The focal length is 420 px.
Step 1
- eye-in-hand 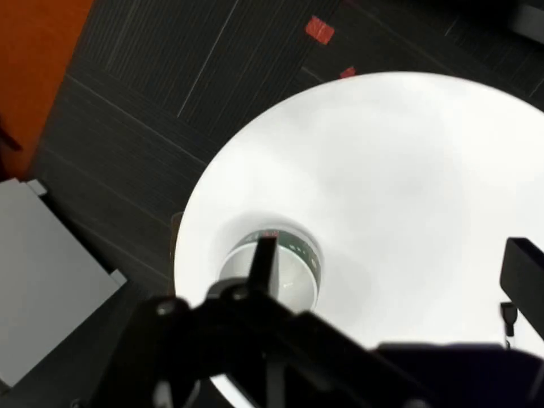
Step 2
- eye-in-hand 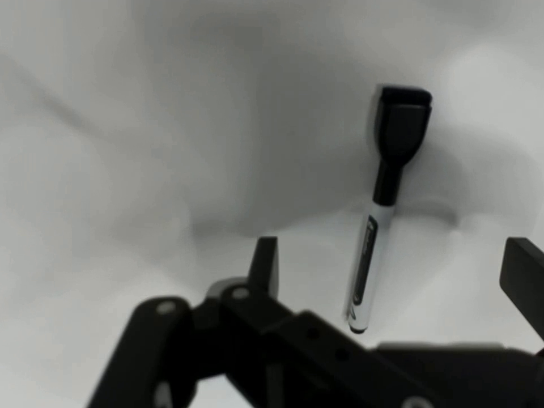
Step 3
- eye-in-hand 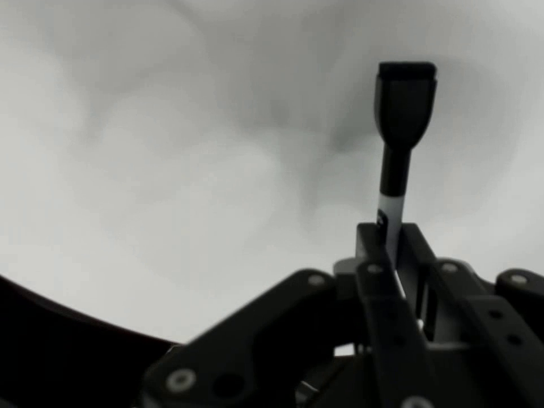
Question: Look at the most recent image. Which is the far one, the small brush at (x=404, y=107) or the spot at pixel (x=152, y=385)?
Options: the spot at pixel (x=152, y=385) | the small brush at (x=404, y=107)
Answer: the small brush at (x=404, y=107)

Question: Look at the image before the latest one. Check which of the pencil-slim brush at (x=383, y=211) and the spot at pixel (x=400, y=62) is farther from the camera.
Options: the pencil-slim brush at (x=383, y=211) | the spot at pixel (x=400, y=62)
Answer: the pencil-slim brush at (x=383, y=211)

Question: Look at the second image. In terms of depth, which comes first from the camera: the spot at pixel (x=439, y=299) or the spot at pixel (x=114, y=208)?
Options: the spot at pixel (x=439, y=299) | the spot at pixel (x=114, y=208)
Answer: the spot at pixel (x=114, y=208)

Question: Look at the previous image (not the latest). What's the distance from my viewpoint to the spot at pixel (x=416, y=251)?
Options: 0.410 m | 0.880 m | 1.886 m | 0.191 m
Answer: 0.191 m

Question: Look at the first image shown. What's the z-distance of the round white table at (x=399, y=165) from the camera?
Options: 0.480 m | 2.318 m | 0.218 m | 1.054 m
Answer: 0.480 m

